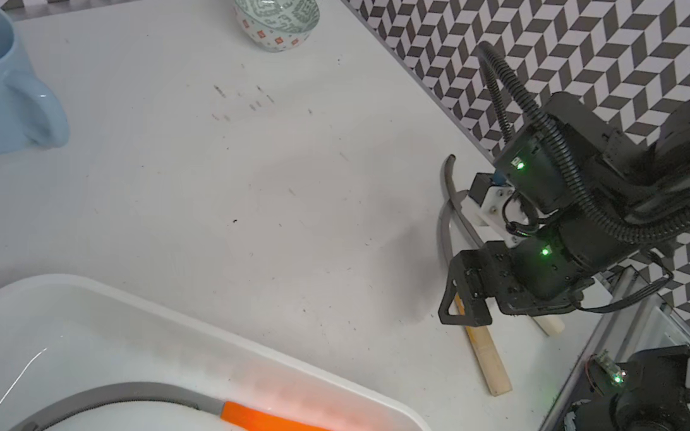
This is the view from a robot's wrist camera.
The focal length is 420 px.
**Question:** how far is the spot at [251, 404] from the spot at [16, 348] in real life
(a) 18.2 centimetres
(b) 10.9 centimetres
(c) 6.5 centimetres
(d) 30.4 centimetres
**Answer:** a

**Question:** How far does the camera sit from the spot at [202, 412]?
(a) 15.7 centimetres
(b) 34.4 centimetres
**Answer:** b

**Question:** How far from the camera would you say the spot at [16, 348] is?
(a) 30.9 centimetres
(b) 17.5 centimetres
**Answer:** a

